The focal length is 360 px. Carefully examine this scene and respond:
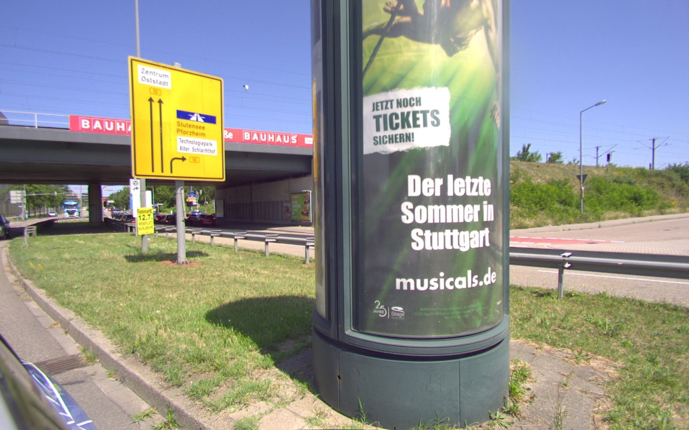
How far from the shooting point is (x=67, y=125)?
22.9 m

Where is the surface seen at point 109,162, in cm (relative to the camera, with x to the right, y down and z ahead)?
(-1655, -360, 2578)

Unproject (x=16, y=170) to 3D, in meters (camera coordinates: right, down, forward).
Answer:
(-24.45, -3.18, 27.13)

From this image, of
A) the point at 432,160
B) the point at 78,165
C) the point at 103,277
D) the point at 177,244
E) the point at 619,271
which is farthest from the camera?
the point at 78,165

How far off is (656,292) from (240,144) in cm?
2599

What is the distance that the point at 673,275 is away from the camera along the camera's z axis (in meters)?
4.89

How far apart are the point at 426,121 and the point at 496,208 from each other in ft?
2.30

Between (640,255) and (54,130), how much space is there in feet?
98.3

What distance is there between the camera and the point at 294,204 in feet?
113

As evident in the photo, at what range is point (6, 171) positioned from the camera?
2784cm

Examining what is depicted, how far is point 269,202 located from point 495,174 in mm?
38002

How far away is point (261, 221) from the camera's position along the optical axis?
136 ft

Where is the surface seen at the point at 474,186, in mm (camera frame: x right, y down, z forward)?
(830, -160, 2198)

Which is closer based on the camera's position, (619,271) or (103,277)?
(619,271)

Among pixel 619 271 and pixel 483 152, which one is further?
pixel 619 271

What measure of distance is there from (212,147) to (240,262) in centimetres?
340

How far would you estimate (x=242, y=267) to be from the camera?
9.01 metres

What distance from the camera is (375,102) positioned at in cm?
212

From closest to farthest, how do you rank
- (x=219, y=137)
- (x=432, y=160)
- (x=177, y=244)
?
(x=432, y=160)
(x=219, y=137)
(x=177, y=244)

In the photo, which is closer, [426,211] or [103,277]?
[426,211]

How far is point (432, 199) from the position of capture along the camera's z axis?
83.3 inches

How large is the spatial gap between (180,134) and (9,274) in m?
5.64

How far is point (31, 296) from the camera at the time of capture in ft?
21.2
